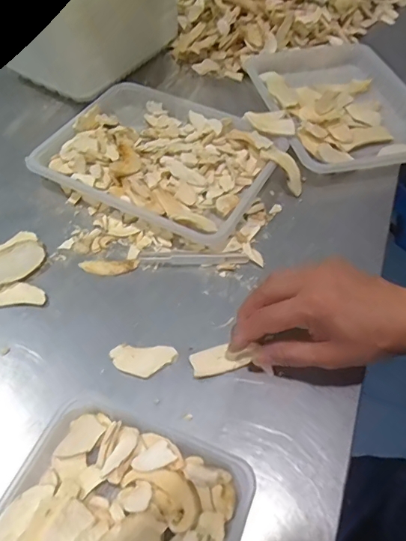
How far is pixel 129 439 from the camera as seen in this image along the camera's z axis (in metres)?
0.329

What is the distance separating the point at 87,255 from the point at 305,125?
32.0cm

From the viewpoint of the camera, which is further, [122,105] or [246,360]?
[122,105]

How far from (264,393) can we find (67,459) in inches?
6.52

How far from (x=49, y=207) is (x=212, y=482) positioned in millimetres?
340

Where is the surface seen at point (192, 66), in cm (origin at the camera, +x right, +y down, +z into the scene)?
(-1.5, -31.1, 66.0)

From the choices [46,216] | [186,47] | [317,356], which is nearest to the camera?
[317,356]

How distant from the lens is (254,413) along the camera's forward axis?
0.364 metres

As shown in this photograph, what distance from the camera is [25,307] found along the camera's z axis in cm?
41.4

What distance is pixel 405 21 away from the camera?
2.573 feet

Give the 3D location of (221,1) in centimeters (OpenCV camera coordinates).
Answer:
(2.7, -39.8, 63.9)

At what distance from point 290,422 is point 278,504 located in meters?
0.063

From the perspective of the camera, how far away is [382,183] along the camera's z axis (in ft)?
1.753

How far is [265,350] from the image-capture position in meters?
0.361

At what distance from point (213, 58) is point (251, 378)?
51.1 centimetres

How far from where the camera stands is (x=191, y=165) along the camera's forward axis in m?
0.516

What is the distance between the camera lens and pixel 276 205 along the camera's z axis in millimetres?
497

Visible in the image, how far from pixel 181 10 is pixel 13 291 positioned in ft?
1.742

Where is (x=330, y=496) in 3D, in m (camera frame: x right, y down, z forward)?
(0.096, 0.171, 0.327)

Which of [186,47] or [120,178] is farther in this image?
[186,47]

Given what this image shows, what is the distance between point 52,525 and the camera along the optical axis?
0.290 metres

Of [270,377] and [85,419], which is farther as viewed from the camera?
[270,377]

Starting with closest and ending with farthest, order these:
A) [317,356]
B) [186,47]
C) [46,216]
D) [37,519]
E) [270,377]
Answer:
[37,519] → [317,356] → [270,377] → [46,216] → [186,47]
